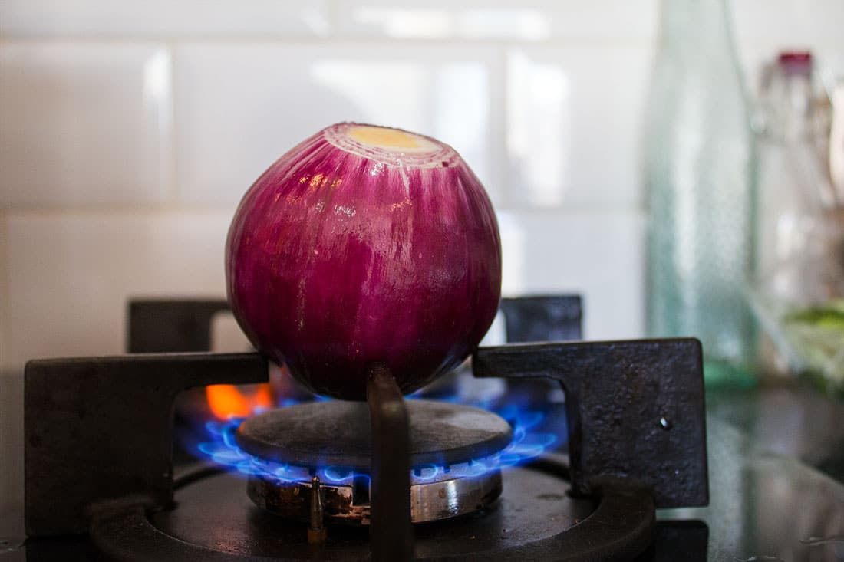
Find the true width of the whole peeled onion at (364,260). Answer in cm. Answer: 7.3
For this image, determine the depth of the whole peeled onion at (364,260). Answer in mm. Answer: 337
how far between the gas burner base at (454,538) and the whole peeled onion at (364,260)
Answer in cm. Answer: 7.7
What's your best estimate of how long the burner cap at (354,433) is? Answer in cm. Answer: 7.7
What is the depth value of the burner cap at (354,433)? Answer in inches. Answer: 14.3
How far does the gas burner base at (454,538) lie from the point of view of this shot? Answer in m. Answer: 0.344
